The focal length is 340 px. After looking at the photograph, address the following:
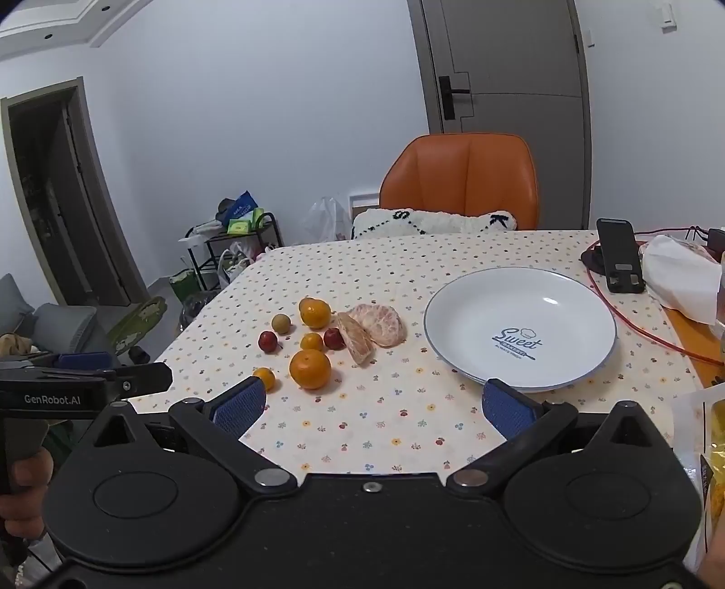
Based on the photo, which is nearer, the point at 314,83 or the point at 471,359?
the point at 471,359

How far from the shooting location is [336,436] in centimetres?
28.6

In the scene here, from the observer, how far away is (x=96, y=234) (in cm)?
211.1

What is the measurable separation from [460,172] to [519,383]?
0.754m

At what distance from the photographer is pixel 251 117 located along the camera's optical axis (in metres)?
1.722

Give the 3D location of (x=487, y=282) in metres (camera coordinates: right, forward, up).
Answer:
(0.142, 0.405, 0.021)

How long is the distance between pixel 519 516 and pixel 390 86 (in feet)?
6.104

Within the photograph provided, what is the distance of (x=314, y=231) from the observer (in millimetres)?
1784

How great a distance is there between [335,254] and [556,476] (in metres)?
0.607

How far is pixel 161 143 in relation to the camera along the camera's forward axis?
6.196ft

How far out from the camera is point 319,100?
5.298 ft

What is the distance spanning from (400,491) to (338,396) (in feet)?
0.930

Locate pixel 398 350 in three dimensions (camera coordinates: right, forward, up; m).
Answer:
(0.028, 0.373, -0.056)

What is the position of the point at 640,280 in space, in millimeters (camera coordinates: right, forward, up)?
(381, 372, 27)

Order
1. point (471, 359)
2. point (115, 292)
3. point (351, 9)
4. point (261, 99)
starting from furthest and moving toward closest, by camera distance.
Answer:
1. point (115, 292)
2. point (261, 99)
3. point (351, 9)
4. point (471, 359)

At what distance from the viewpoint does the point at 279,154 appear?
1826 mm

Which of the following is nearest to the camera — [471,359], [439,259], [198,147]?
[471,359]

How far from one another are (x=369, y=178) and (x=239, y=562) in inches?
75.48

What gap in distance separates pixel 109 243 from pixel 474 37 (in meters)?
2.969

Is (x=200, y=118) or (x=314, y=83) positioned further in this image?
(x=200, y=118)

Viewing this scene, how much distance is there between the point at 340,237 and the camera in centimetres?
177.4

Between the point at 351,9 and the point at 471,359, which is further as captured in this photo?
the point at 351,9

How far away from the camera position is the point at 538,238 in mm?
558
